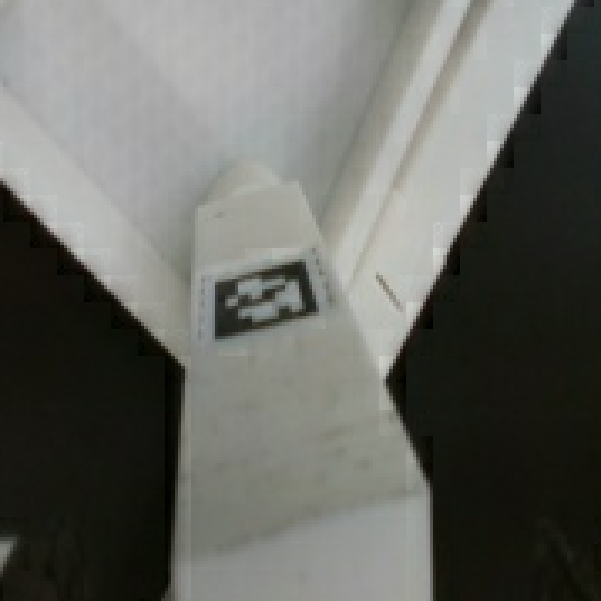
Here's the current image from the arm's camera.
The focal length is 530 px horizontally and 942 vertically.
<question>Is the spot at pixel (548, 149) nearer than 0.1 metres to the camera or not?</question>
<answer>no</answer>
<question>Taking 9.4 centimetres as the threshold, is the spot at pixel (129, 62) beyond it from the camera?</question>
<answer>yes</answer>
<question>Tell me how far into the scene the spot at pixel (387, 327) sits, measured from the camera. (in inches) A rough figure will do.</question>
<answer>7 inches or so.</answer>
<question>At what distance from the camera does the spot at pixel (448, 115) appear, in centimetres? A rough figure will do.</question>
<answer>It's roughly 17 centimetres from the lens.</answer>
